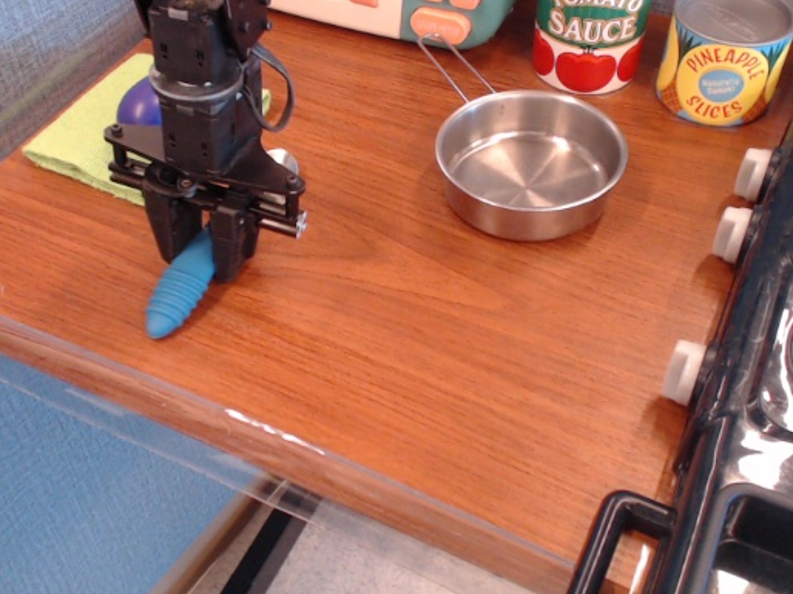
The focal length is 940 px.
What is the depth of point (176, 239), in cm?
46.4
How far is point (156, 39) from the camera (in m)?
0.39
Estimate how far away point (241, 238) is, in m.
0.44
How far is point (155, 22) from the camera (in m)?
0.38
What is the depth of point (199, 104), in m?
0.39
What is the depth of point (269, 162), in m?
0.43
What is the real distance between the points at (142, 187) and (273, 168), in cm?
6.4
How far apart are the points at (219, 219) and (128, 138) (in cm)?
5.9
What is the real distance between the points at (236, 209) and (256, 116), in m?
0.05
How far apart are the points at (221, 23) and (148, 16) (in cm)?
3.3
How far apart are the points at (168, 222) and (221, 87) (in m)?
0.09
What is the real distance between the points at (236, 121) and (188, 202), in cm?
5.1
